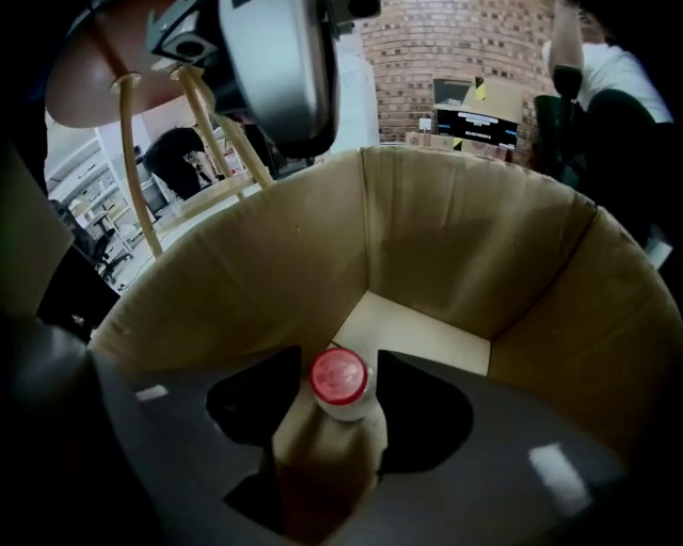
> please estimate depth for the point at [456, 153]
Measure in mm.
149 mm
